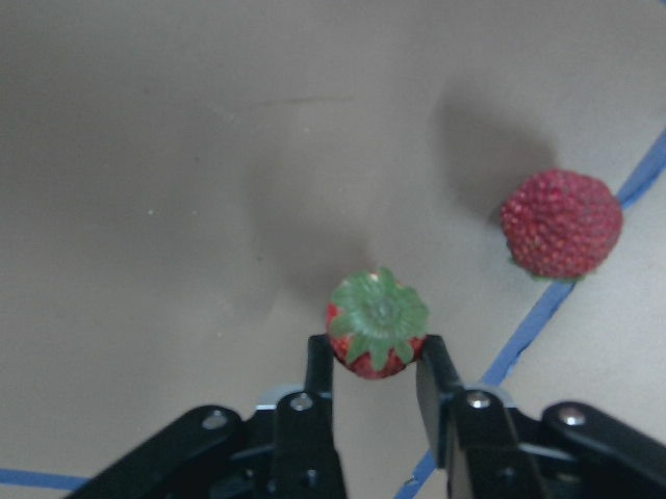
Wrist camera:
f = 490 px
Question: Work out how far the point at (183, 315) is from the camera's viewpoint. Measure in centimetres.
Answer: Maybe 15.9 cm.

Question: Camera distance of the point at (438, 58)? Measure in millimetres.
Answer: 128 mm, roughly.

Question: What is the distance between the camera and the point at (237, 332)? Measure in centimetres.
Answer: The point at (237, 332) sits about 16.6 cm away.

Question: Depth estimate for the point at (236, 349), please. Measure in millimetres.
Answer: 170 mm.

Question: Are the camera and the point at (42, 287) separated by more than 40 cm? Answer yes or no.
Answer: no

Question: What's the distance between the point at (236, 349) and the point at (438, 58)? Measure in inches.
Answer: Looks like 4.5 in.

